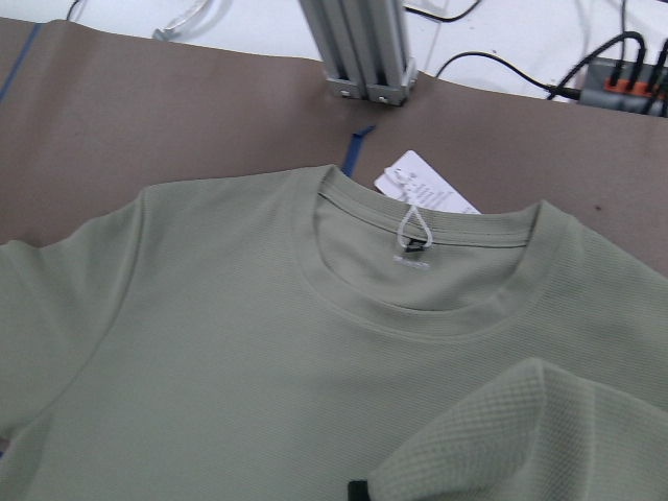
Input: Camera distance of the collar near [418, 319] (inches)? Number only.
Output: 13.5
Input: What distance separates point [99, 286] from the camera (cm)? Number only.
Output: 40.9
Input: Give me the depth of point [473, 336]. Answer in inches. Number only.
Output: 13.0
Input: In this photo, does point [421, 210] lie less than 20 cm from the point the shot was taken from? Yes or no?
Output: no
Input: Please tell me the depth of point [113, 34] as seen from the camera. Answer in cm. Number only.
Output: 49.3
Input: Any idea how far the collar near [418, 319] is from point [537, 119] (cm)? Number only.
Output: 17.8
